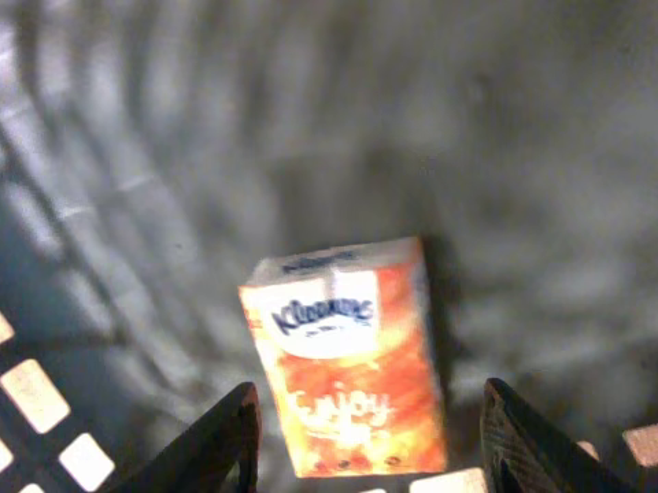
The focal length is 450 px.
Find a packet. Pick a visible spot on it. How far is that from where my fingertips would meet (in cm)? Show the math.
Where the fingertips would meet: pixel (370, 404), depth ≈ 9.5 cm
Packet: pixel (335, 301), depth ≈ 12.5 cm
Forward = object depth − fingertip depth = 12.5 − 9.5 = 3.0 cm
Right of the fingertips ≈ -1.0 cm
Down from the fingertips ≈ -1.8 cm
Distance = √(forward² + right² + down²) = √(3.0² + (-1.0)² + (-1.8)²) = 3.6 cm
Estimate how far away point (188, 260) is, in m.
0.159
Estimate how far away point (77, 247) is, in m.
0.163
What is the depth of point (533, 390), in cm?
15.8
